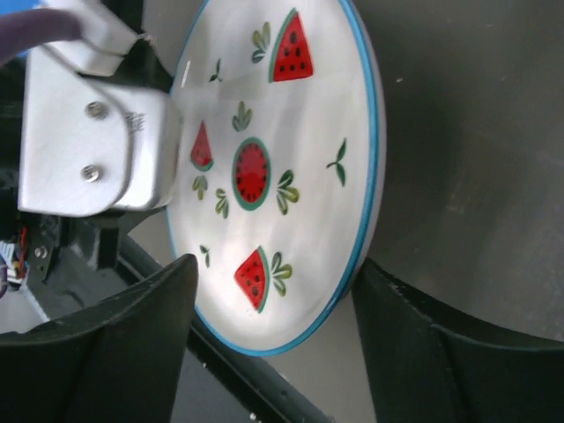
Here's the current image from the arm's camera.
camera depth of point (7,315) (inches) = 18.1
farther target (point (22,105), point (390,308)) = point (22,105)
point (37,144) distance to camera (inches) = 4.2
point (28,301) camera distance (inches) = 16.5
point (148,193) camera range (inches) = 4.5
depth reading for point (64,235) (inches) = 7.5
